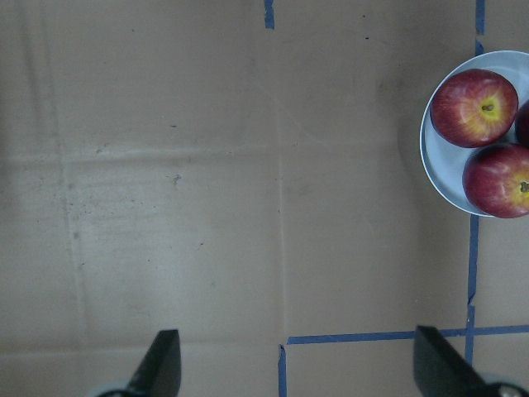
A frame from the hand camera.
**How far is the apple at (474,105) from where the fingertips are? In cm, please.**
31.8 centimeters.

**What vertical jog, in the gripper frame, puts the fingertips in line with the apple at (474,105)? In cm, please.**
12.6 centimeters up.

